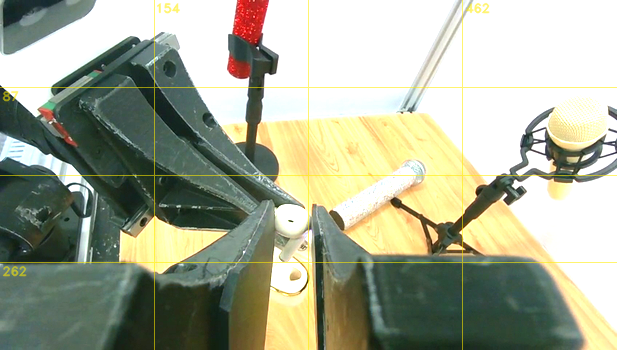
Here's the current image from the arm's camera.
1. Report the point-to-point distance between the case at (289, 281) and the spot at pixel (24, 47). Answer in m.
0.161
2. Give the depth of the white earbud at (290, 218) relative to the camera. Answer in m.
0.140
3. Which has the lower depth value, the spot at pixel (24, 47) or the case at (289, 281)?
spot at pixel (24, 47)
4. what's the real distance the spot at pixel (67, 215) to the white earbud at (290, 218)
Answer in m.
0.438
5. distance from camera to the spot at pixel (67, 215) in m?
0.431
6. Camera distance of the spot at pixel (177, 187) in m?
0.185
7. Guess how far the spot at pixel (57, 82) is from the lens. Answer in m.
0.133
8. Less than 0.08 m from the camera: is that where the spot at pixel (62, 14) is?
nope
